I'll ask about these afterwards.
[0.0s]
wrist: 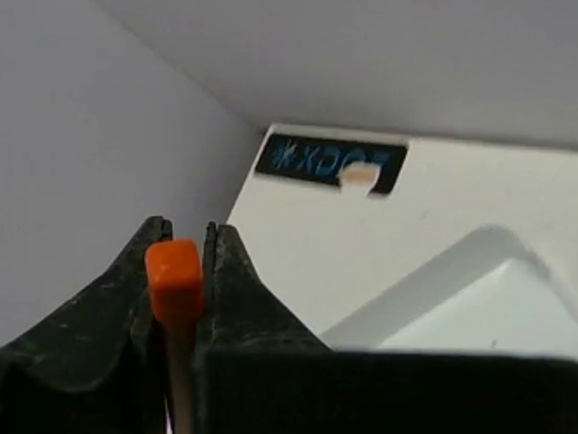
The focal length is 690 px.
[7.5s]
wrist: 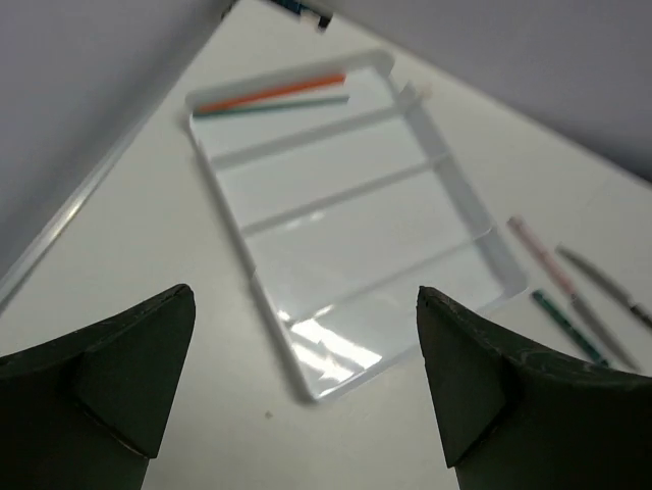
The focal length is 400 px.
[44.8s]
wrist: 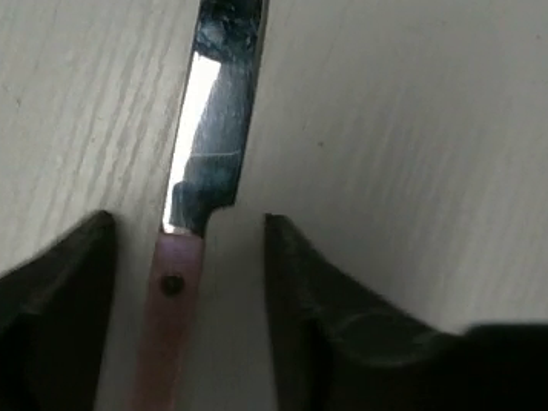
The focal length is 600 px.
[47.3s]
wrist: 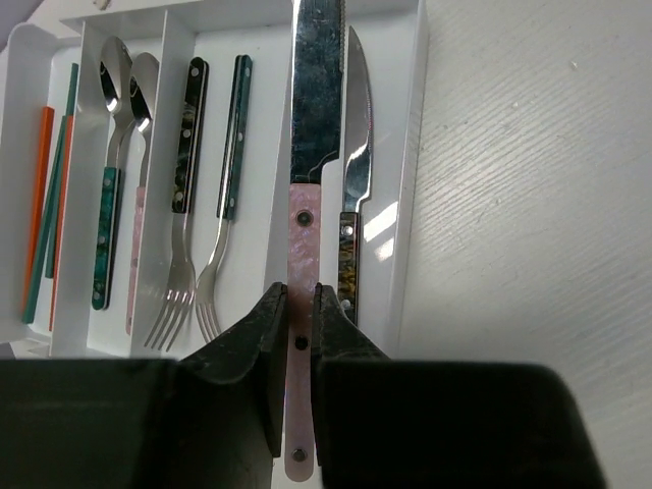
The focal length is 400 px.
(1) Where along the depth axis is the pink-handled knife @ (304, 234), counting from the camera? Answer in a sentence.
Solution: The distance between the camera and the pink-handled knife @ (304, 234) comes out to 142 mm.
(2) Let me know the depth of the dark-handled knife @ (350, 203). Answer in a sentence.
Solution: From where the picture was taken, the dark-handled knife @ (350, 203) is about 258 mm away.
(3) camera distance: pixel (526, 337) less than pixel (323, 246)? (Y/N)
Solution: Y.
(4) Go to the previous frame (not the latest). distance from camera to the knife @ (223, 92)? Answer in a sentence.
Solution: From the lens, the knife @ (223, 92) is about 146 mm away.
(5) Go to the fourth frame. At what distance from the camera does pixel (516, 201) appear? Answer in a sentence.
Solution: The depth of pixel (516, 201) is 228 mm.
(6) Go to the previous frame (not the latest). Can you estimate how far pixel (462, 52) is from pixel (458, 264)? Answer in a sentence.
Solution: Taking depth into account, pixel (458, 264) and pixel (462, 52) are 53 mm apart.
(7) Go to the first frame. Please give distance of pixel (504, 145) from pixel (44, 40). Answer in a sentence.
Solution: The direct distance between pixel (504, 145) and pixel (44, 40) works out to 260 mm.
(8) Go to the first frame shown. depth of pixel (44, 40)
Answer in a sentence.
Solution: The picture puts pixel (44, 40) at a depth of 380 mm.
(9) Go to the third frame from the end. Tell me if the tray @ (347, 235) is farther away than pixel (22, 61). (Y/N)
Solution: Y.
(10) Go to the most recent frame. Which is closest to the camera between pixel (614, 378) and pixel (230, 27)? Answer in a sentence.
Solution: For pixel (614, 378) versus pixel (230, 27), closer to the camera is pixel (614, 378).
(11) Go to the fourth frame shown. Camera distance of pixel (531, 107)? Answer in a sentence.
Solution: In camera coordinates, pixel (531, 107) has a depth of 226 mm.
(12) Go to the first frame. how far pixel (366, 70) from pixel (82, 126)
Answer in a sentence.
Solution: The direct distance between pixel (366, 70) and pixel (82, 126) works out to 175 mm.
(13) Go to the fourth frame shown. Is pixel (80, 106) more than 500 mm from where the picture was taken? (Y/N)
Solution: N.
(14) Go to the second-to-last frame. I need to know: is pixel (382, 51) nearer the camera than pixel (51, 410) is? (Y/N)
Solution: N.
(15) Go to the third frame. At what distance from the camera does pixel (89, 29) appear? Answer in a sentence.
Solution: The distance between the camera and pixel (89, 29) comes out to 143 mm.
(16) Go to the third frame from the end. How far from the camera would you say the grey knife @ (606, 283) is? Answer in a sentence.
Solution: In camera coordinates, the grey knife @ (606, 283) has a depth of 499 mm.
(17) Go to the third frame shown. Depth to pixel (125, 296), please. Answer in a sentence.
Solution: The depth of pixel (125, 296) is 145 mm.
